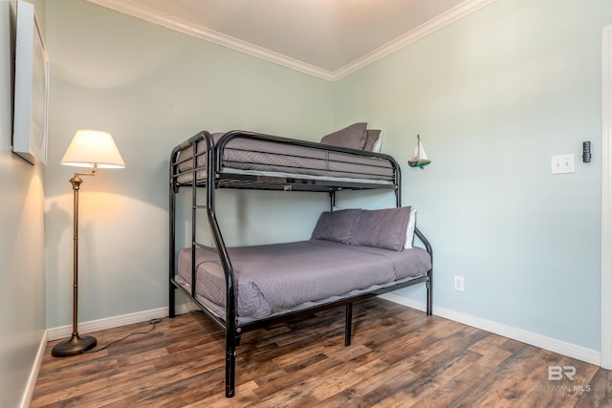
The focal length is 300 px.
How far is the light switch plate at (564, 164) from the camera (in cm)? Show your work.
Edge pixels: (550, 164), (575, 164)
Real size: about 15.0 cm
Size in the image = 575 - 550 = 25 px
Distance = focal length * real size / size in the image = 300 * 15.0 / 25 = 180.0 cm
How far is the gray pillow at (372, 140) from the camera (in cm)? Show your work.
Edge pixels: (372, 129), (372, 152)
Real size: about 20.9 cm
Size in the image = 152 - 129 = 23 px
Distance = focal length * real size / size in the image = 300 * 20.9 / 23 = 272.6 cm
